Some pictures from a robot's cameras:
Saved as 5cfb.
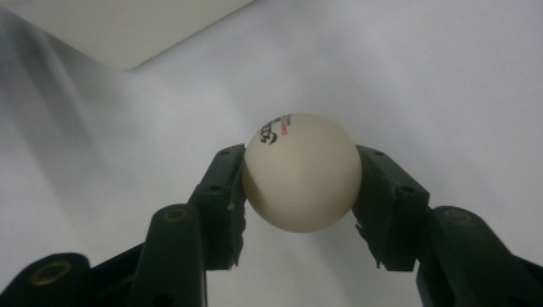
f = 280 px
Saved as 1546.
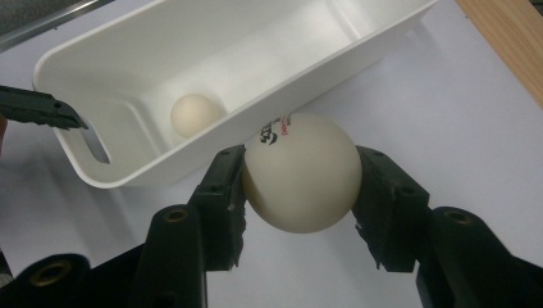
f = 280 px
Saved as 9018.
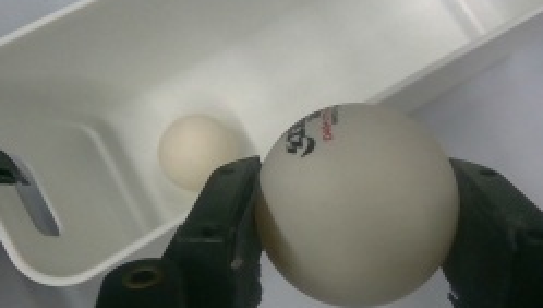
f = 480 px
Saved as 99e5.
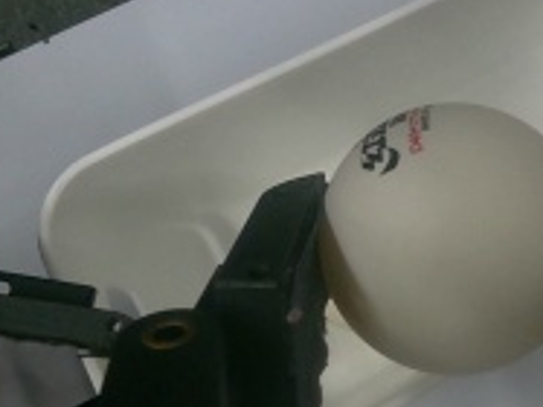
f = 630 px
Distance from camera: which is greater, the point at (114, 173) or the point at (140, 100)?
point at (140, 100)
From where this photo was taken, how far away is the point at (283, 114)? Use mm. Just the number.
205
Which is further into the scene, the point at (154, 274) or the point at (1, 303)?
point at (154, 274)
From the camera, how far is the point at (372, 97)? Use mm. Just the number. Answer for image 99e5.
226
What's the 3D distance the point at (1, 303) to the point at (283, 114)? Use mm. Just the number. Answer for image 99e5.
97
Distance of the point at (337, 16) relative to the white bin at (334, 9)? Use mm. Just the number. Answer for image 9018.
4
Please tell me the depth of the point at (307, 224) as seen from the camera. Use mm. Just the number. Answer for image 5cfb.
73
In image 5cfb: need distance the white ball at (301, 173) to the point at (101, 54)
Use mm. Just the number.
155
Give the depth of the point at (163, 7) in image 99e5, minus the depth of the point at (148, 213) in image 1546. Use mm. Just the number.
49
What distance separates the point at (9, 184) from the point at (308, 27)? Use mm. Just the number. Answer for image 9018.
181
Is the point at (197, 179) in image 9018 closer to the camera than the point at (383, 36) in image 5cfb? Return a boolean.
false
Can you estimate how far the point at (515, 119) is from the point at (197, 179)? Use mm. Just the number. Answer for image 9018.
186
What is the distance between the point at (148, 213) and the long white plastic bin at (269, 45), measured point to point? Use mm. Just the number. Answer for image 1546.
197
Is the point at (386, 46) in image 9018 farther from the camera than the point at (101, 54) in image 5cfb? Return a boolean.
true
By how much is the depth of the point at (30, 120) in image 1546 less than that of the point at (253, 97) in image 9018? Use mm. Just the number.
123
